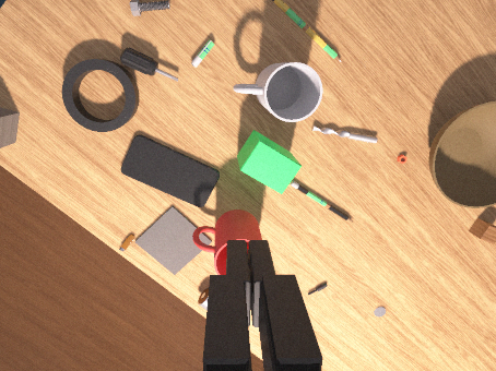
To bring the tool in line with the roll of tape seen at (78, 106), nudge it left.
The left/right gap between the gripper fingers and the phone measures 10.3 centimetres left.
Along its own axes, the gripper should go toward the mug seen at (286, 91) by 8.2 centimetres right and 6.2 centimetres up.
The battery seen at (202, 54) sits 36.7 centimetres from the gripper's fingertips.
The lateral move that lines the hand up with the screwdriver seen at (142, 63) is 13.0 centimetres left.
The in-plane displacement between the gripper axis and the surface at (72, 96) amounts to 23.4 centimetres left and 5.6 centimetres up.
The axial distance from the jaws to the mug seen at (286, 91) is 35.6 centimetres.
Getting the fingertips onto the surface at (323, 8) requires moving 13.1 centimetres right, 18.0 centimetres up and 36.0 centimetres forward.
